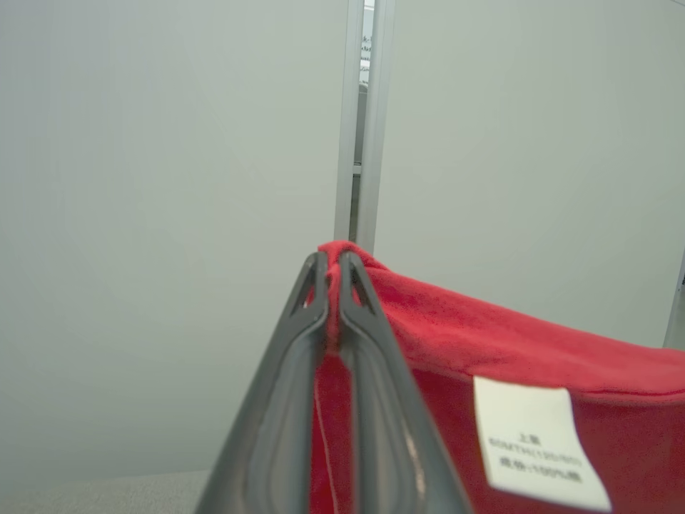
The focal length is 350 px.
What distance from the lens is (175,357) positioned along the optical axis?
555 mm

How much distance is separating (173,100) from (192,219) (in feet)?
0.556

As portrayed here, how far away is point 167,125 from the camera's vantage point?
1.537ft

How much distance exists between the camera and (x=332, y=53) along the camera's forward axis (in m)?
0.501

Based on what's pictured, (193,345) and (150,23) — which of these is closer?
(150,23)

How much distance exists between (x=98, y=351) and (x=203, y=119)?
0.392 meters

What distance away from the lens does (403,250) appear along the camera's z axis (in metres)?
0.635

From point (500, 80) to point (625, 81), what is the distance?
28.3 cm

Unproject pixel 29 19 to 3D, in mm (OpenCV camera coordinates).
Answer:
(-392, -298, 383)

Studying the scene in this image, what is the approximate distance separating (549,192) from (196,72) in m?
0.657

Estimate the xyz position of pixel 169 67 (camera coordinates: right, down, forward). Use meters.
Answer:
(-0.236, -0.260, 0.449)

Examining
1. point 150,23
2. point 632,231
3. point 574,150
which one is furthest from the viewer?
point 632,231

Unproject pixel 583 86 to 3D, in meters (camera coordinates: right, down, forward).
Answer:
(0.448, -0.318, 0.647)

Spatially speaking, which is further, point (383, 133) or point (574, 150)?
point (574, 150)

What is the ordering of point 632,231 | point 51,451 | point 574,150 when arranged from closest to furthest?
point 51,451 → point 574,150 → point 632,231

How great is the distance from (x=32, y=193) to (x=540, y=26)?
0.840m

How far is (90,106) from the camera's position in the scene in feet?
1.421

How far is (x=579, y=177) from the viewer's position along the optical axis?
0.699m

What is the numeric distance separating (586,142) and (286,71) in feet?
1.928

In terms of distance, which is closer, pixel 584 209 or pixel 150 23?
pixel 150 23

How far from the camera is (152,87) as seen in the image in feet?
1.474

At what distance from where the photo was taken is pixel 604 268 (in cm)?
76.9

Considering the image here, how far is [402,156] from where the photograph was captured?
22.99 inches
